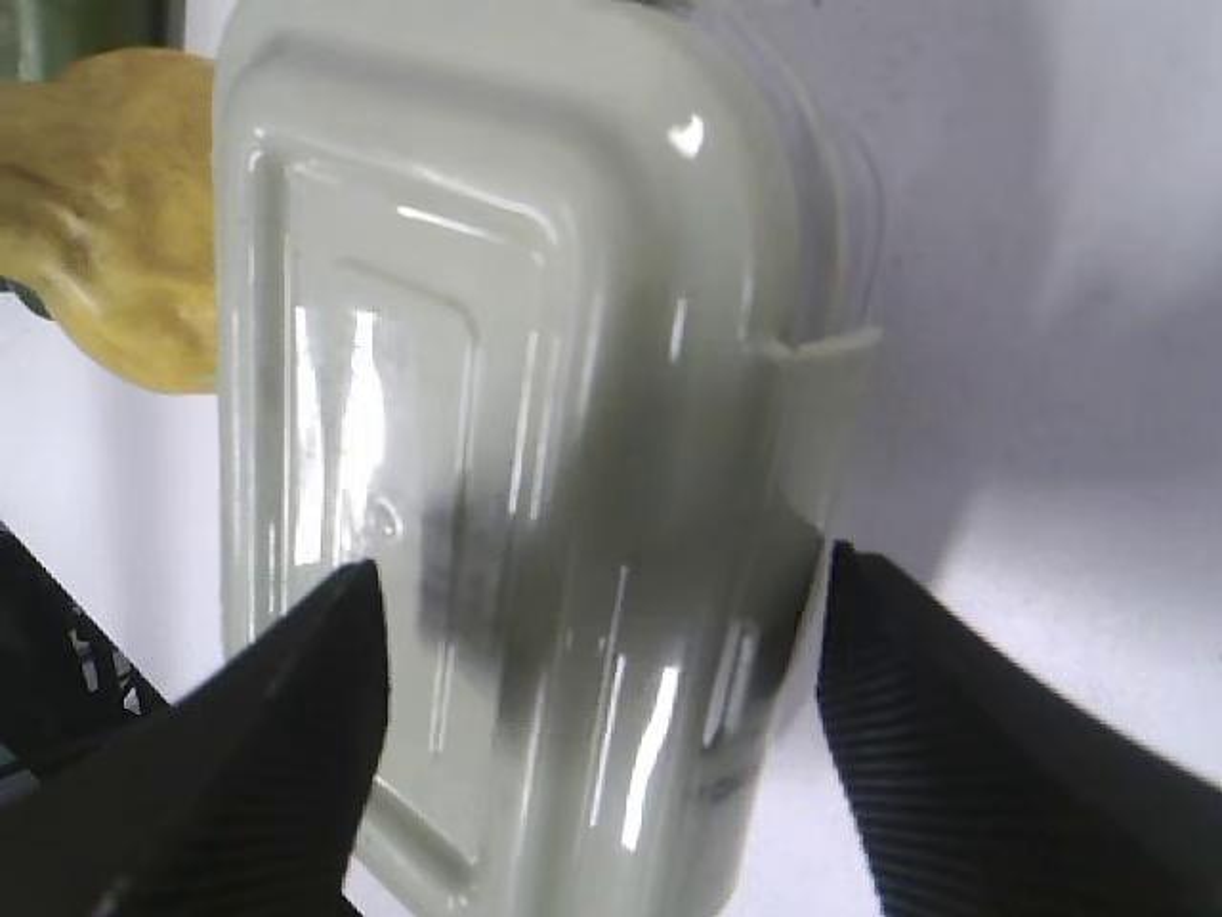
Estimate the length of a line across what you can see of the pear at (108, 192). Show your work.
True span ≈ 6.7 cm
Edge pixels: (108, 52), (108, 367)
Span in the image = 367 - 52 = 315 px
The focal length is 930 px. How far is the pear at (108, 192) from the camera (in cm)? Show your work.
Depth = focal length * true span / span in the image = 930 * 6.7 / 315 = 19.8 cm
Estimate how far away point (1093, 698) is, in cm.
13.4
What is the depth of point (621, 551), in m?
0.10
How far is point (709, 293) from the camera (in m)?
0.09
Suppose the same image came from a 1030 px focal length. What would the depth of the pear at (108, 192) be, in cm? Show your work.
Depth = focal length * true span / span in the image = 1030 * 6.7 / 315 = 21.9 cm
